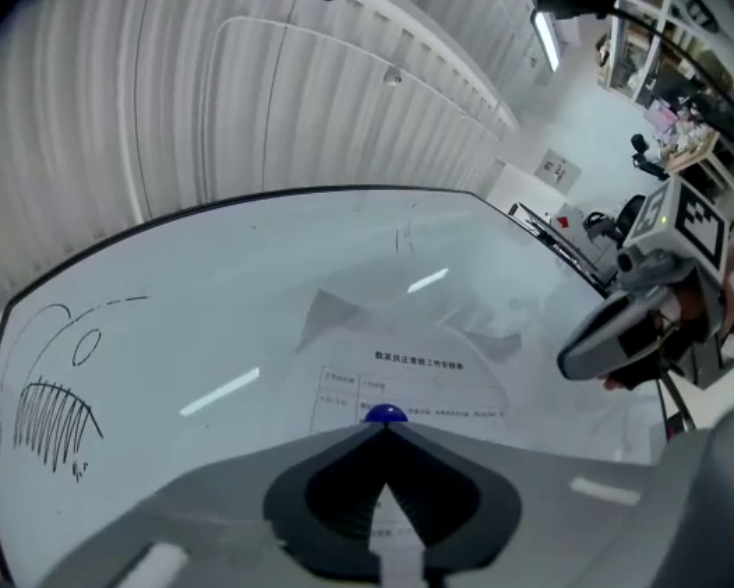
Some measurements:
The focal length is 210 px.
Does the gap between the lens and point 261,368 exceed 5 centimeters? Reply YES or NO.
YES
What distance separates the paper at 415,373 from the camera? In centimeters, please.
~14.9 centimeters
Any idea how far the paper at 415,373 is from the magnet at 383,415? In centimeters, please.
~4.1 centimeters
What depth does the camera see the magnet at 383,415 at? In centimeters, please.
~12.5 centimeters
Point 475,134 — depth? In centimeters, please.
~230.7 centimeters
